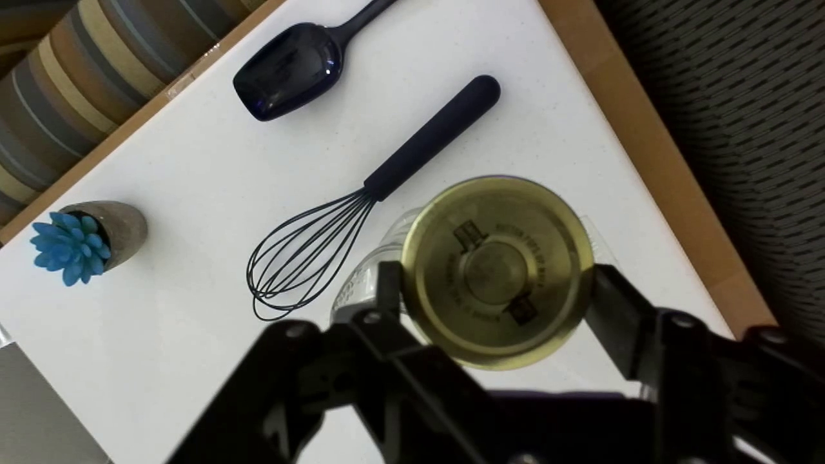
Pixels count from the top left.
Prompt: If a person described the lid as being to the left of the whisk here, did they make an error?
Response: Yes

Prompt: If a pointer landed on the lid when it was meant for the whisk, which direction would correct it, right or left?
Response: Left

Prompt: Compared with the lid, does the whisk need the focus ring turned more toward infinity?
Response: Yes

